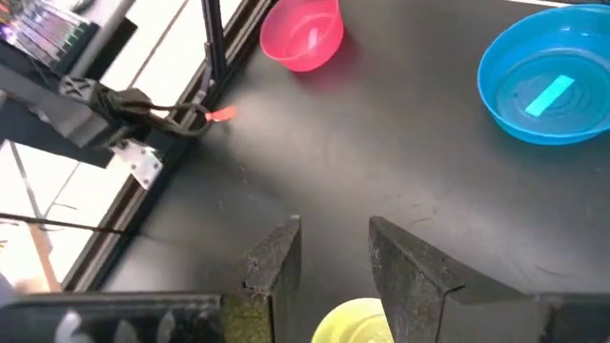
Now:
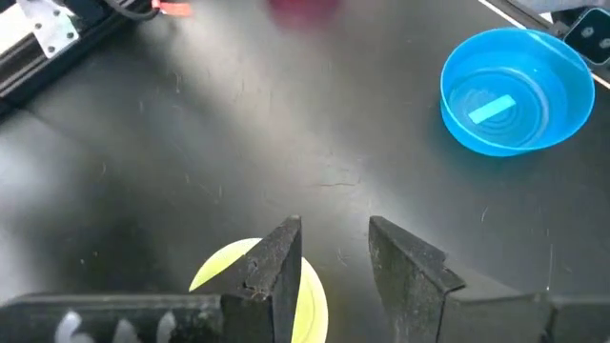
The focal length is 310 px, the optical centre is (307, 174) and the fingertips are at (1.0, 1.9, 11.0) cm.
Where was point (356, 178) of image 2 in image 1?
[431, 209]
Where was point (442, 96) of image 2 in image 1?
[487, 105]
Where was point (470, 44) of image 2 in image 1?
[499, 43]
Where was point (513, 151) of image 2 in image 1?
[587, 134]
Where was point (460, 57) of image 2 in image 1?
[493, 59]
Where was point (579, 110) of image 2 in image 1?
out of view
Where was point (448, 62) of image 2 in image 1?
[481, 70]
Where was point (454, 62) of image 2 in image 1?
[488, 66]
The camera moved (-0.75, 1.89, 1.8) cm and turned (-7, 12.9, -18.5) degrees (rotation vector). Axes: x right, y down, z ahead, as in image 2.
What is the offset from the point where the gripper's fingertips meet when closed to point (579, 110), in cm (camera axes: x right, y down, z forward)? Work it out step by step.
In image 1: out of view, so can't triangulate
Depth ≈ 25.4 cm
Right of the camera ≈ 22.6 cm
Down from the camera ≈ -5.3 cm
From the fingertips = (right, down, depth) - fingertips = (22.6, -5.3, 25.4) - (1.0, 1.9, 11.0) = (21.6, -7.2, 14.4) cm
Between the fingers? no
